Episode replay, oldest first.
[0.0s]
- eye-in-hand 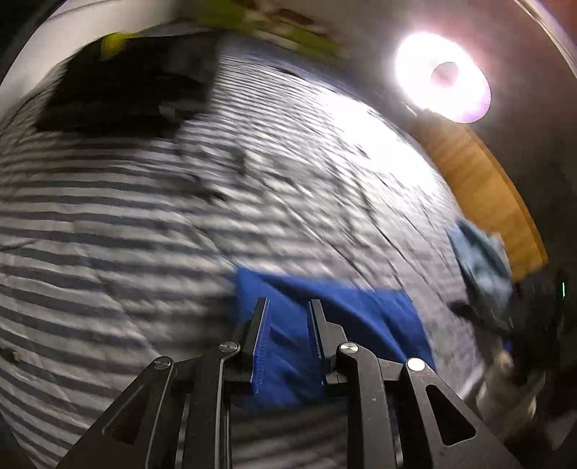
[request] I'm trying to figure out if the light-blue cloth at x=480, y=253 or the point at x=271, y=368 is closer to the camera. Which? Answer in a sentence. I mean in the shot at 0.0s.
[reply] Between the light-blue cloth at x=480, y=253 and the point at x=271, y=368, the one that comes first in depth is the point at x=271, y=368.
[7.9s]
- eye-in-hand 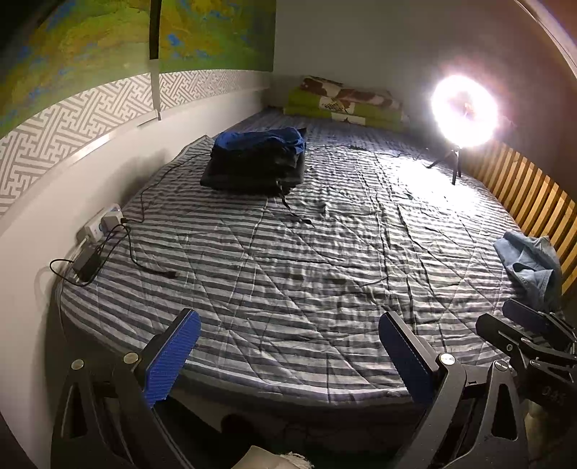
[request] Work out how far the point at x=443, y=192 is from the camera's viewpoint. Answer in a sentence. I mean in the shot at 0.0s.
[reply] Measured from the camera, the point at x=443, y=192 is 62.0 centimetres away.
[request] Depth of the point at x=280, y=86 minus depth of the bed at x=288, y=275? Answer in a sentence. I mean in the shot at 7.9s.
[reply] With the bed at x=288, y=275 set to zero depth, the point at x=280, y=86 sits at 118.5 centimetres.
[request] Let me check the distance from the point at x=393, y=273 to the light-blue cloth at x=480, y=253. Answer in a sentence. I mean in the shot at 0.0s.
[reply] The segment joining the point at x=393, y=273 and the light-blue cloth at x=480, y=253 has a length of 38.2 centimetres.
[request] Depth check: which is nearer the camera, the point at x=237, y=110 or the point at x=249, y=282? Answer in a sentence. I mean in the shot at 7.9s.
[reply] Checking the point at x=237, y=110 against the point at x=249, y=282, the one with less depth is the point at x=249, y=282.
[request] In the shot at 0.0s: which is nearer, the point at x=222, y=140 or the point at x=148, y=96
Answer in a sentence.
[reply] In the depth comparison of the point at x=222, y=140 and the point at x=148, y=96, the closer one is the point at x=148, y=96.
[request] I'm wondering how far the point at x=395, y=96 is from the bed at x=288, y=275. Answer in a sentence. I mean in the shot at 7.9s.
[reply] From the bed at x=288, y=275 to the point at x=395, y=96 it is 189.5 centimetres.
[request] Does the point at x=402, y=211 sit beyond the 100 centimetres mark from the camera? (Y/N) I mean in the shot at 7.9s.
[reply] N.
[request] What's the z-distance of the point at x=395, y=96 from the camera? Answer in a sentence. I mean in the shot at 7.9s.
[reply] The point at x=395, y=96 sits 141.1 centimetres from the camera.
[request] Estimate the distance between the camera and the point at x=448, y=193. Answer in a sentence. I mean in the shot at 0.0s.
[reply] The distance from the camera to the point at x=448, y=193 is 65.0 centimetres.
